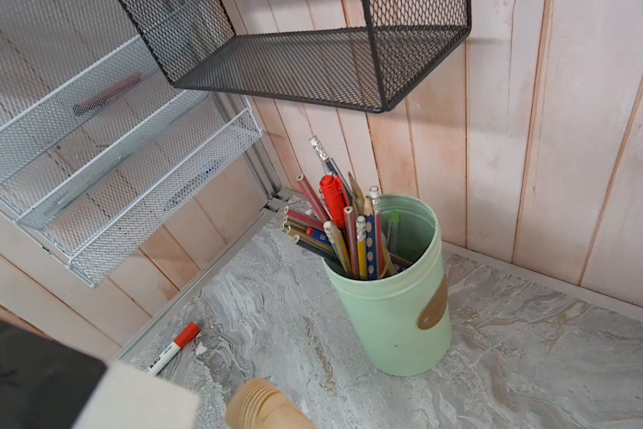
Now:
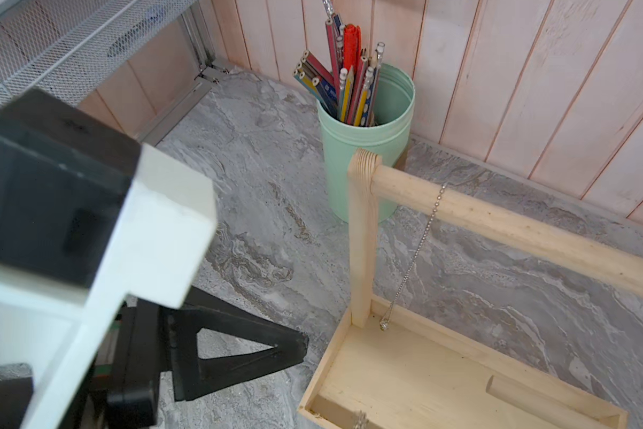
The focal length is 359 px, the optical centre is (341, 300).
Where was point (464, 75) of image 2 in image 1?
[528, 188]
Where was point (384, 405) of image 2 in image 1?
out of view
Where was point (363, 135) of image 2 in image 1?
[370, 289]
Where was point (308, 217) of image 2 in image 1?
[339, 360]
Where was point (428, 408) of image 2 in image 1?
out of view
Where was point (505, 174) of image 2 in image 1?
[609, 304]
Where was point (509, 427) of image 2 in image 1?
out of view
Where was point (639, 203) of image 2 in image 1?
out of view
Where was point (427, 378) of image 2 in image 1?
out of view
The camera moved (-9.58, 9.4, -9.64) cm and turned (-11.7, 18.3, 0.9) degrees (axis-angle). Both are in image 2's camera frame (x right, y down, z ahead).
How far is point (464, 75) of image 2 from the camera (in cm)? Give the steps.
In image 1: (528, 188)
Lens distortion: small, but non-square pixels can throw off triangulation
Estimated depth: about 48.5 cm
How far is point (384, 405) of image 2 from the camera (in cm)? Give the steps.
In image 1: out of view, so can't triangulate
Estimated depth: about 41.2 cm
